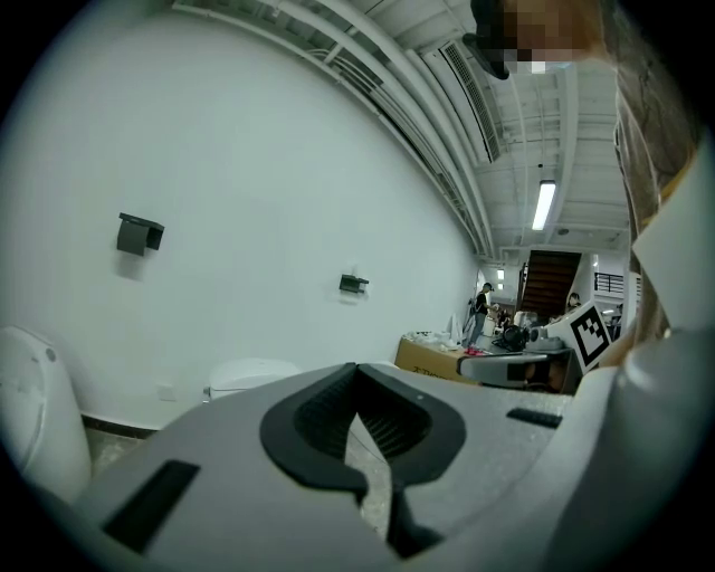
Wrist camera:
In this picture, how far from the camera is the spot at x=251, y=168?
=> 2.2 ft
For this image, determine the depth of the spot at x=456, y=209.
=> 7.4 ft
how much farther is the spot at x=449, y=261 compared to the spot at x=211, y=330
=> 6.0 ft
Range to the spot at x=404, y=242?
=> 5.1 ft
